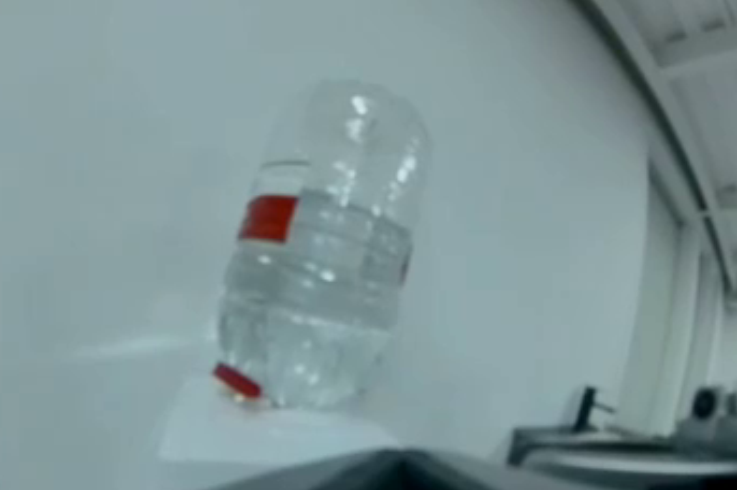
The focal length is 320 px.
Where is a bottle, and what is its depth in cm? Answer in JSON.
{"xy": [323, 246], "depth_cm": 35.1}
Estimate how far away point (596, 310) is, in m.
1.313
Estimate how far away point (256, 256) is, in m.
0.349
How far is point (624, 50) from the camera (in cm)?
165.4
